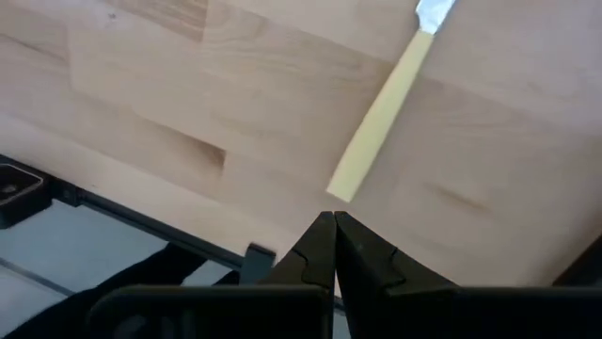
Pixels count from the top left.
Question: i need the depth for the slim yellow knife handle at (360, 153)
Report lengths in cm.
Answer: 19.5 centimetres

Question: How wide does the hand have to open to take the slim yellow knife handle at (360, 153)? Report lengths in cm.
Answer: 1.5 centimetres

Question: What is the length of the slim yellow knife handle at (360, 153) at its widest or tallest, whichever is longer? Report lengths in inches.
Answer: 4.4 inches

